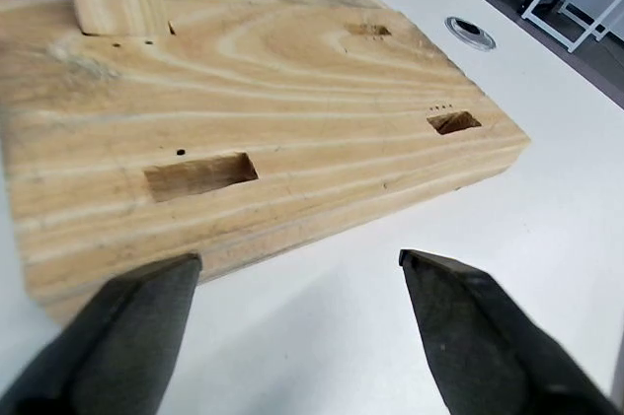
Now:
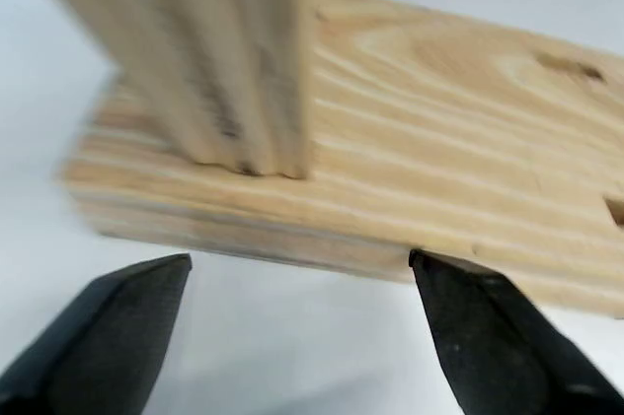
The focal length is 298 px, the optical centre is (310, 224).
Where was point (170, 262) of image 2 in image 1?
on the gripper
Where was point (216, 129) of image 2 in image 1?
moved
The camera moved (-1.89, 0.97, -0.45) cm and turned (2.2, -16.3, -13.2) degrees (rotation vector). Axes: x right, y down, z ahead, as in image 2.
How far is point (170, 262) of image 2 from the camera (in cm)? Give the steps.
Match in image 1: it moves with the camera, so can't triangulate
Estimated depth ≈ 8.3 cm
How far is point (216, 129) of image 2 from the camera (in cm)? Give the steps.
Match in image 1: it moved, so can't triangulate
Estimated depth ≈ 8.0 cm
